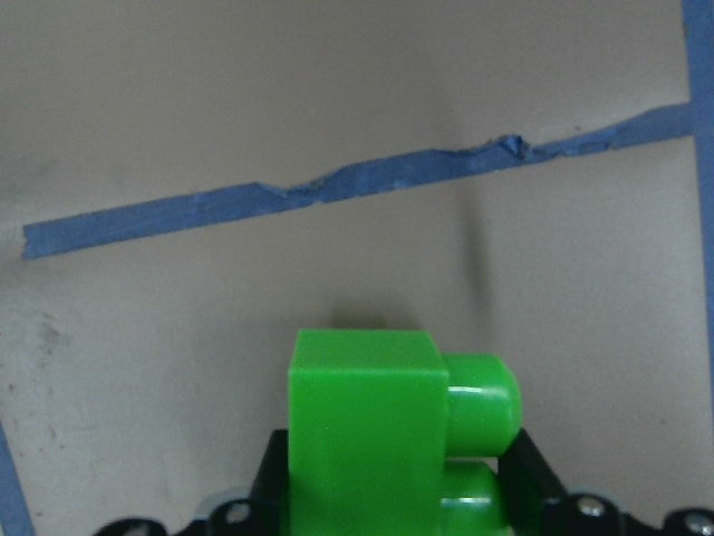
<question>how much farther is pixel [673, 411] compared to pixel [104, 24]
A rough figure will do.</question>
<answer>Close to 3cm.</answer>
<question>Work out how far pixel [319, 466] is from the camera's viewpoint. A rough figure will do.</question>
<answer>It's about 12cm away.</answer>
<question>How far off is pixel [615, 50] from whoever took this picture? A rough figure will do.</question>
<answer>15cm, roughly.</answer>
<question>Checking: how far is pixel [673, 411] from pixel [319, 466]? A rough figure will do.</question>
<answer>13cm or so.</answer>
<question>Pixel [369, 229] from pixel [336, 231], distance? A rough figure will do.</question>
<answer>Around 1cm, point to point.</answer>
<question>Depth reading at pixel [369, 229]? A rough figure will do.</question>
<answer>It's roughly 16cm from the lens.</answer>
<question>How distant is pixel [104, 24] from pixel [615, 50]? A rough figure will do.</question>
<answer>~15cm</answer>
